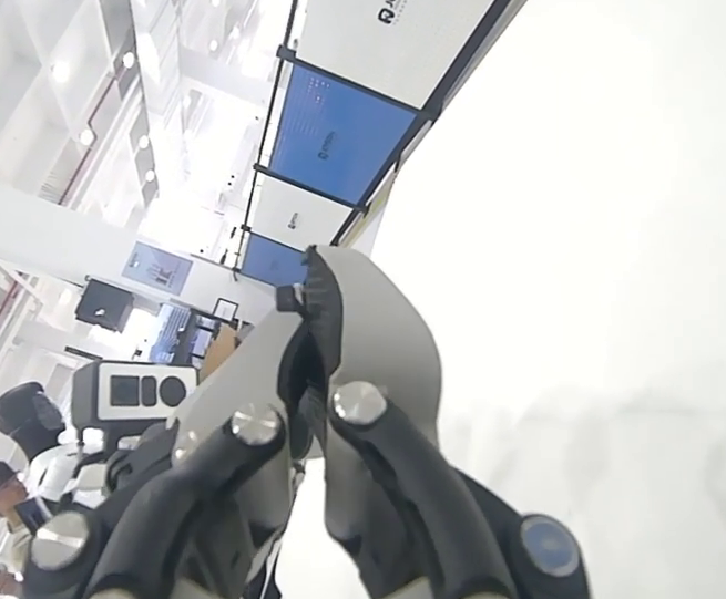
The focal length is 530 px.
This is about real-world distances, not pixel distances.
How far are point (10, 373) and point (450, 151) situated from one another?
9144 mm

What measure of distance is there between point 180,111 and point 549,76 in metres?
8.698

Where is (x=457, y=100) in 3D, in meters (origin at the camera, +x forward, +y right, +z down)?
(0.590, 0.111, -0.234)

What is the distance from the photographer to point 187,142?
311.83 inches

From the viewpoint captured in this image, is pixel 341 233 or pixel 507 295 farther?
pixel 341 233

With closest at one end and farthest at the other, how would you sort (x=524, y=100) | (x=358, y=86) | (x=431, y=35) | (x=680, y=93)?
(x=680, y=93) → (x=524, y=100) → (x=431, y=35) → (x=358, y=86)

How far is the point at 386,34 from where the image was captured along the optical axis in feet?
9.335

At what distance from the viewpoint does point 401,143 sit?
3.662 metres

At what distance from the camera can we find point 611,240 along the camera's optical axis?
0.243 meters

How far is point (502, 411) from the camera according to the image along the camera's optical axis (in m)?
0.276

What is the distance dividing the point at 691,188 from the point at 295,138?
3855mm

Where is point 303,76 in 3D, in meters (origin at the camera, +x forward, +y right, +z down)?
(3.224, -0.380, -1.473)

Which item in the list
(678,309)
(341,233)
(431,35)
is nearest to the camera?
(678,309)

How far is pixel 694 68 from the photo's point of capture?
23.1 cm

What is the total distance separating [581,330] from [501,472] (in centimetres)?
8.1

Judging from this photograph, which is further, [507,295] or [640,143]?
[507,295]

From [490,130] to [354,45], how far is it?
2860mm

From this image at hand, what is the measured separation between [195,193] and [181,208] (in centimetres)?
35.1

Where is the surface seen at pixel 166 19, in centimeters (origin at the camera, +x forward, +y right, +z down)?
(772.1, -314.9, -457.4)

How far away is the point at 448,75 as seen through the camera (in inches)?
119.76

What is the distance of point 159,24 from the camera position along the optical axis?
7.633 m

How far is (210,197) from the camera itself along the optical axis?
7.977 meters

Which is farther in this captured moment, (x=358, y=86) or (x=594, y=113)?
(x=358, y=86)
